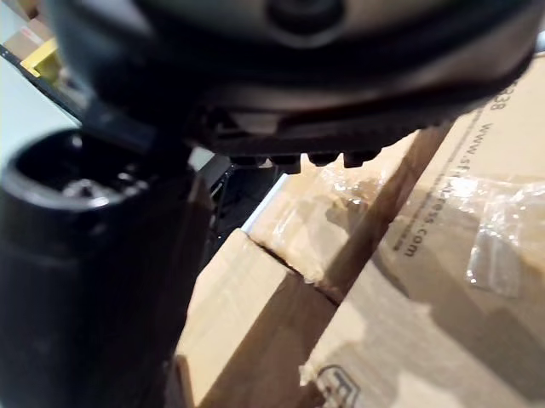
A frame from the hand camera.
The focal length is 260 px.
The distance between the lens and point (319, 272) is 16.7 cm.
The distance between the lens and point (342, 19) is 4.2 cm.
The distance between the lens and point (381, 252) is 14.5 cm.
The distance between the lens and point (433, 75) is 4.8 cm.
